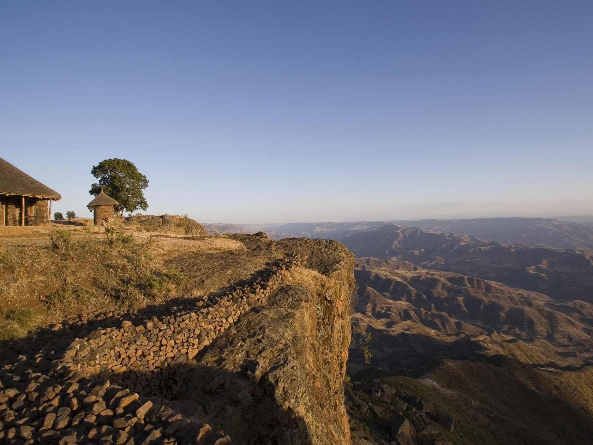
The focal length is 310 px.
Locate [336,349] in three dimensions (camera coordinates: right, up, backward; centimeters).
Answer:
(170, -538, -1316)

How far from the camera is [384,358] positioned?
60.8 metres

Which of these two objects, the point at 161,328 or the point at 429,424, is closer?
the point at 161,328

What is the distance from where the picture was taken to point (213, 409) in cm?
648

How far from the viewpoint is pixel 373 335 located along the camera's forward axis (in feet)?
240

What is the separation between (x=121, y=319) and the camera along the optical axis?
28.5 feet

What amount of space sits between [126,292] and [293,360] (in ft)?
18.6

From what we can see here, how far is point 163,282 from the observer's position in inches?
411

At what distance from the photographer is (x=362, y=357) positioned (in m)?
59.6

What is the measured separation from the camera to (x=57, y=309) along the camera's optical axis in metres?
8.73

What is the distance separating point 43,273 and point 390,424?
65.9 ft

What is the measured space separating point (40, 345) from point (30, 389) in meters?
3.03

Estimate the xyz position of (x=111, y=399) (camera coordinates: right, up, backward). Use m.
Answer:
(-2.87, -2.75, -4.87)

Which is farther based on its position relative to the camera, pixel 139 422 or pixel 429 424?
pixel 429 424

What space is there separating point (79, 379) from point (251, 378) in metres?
3.36

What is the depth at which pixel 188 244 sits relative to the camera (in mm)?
15019

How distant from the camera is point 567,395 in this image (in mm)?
31455

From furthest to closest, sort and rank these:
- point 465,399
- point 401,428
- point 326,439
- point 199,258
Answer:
1. point 465,399
2. point 401,428
3. point 199,258
4. point 326,439

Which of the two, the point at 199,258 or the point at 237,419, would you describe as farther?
the point at 199,258

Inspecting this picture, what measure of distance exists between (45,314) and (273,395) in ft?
21.7

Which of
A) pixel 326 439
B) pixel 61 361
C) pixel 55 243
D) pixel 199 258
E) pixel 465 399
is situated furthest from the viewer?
pixel 465 399

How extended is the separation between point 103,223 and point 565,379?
4992cm

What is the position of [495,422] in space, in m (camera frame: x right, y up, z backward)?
(15.24, -15.32, -23.51)
